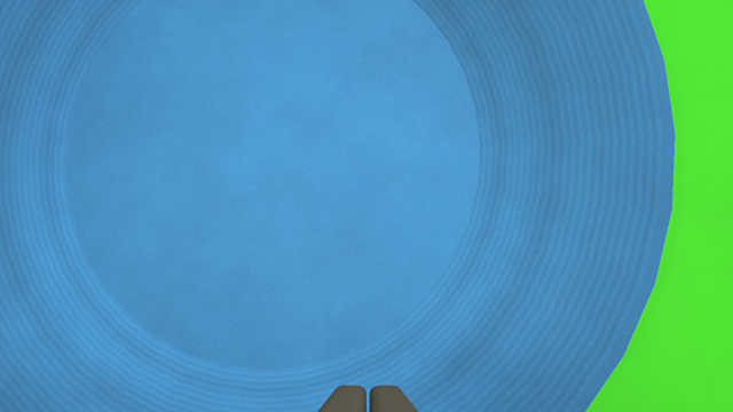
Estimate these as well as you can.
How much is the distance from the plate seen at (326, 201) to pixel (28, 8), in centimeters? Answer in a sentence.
The distance from the plate seen at (326, 201) to pixel (28, 8) is 13.2cm.

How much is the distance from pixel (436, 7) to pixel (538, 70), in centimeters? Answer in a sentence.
The distance from pixel (436, 7) to pixel (538, 70) is 4.2cm.

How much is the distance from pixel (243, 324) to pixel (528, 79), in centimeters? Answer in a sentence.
The distance from pixel (243, 324) to pixel (528, 79) is 12.8cm.

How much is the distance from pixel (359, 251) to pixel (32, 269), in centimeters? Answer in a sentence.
The distance from pixel (359, 251) to pixel (32, 269) is 11.8cm.

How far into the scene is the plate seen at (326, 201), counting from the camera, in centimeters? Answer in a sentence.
The camera is separated from the plate seen at (326, 201) by 16.6cm.

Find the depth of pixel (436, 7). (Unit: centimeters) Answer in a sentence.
In this image, the depth of pixel (436, 7) is roughly 16.5cm.

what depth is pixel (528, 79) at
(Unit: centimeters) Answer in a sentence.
The z-distance from the camera to pixel (528, 79) is 15.6cm.

